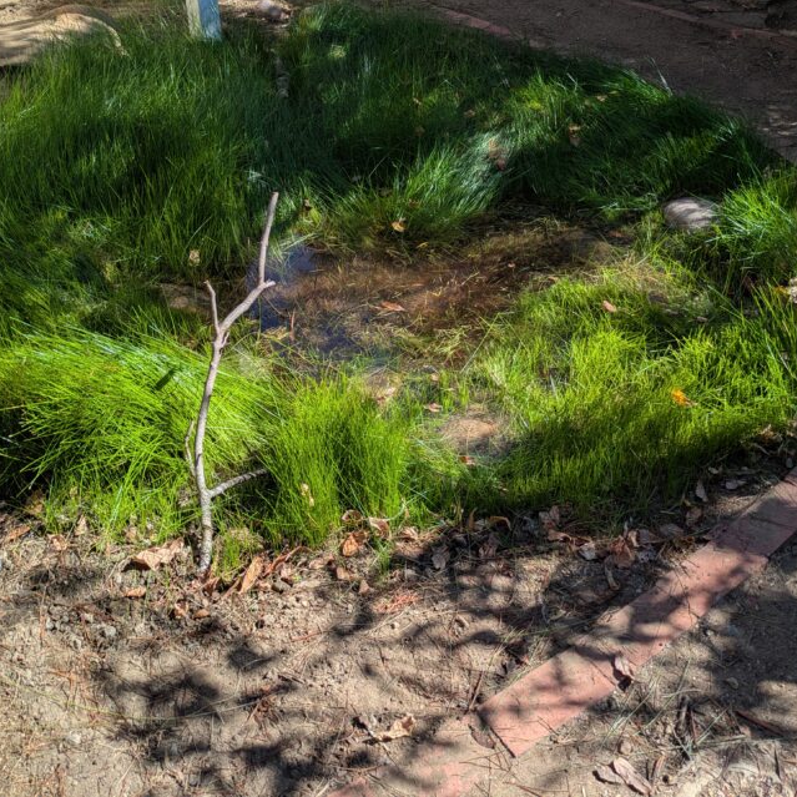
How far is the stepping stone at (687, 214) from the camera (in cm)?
274.5
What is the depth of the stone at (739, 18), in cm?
453.5
